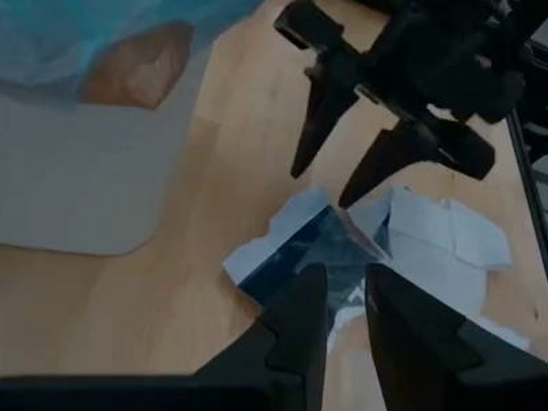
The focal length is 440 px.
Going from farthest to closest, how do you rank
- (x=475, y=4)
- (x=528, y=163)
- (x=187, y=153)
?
(x=528, y=163) > (x=187, y=153) > (x=475, y=4)

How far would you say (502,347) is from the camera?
0.202 ft

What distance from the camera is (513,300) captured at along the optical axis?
0.36 metres

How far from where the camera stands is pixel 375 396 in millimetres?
285

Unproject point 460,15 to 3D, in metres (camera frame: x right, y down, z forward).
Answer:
(0.099, -0.101, 0.224)

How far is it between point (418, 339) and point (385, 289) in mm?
20

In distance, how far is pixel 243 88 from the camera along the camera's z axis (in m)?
0.41

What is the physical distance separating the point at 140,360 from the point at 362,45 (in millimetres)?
417

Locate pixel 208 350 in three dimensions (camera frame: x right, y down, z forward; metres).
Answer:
(-0.040, 0.089, 0.272)

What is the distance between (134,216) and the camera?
1.007 feet

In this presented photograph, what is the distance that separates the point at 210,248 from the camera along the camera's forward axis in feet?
1.02

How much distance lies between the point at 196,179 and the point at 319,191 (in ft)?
0.32

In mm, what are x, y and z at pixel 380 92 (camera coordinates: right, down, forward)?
(64, -68, 260)

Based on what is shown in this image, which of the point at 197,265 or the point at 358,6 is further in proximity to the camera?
the point at 358,6

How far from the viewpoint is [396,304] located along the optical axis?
0.08 metres

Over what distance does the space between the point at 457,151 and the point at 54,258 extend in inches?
10.34

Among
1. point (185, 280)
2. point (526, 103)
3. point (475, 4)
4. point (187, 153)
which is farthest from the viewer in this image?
point (526, 103)

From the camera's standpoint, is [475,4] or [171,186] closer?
[475,4]

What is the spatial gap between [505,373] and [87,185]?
0.30 meters

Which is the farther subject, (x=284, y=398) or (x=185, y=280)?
(x=185, y=280)

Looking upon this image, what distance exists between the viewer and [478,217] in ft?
1.30

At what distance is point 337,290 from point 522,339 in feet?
0.55

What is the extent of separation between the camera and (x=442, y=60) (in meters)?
0.24
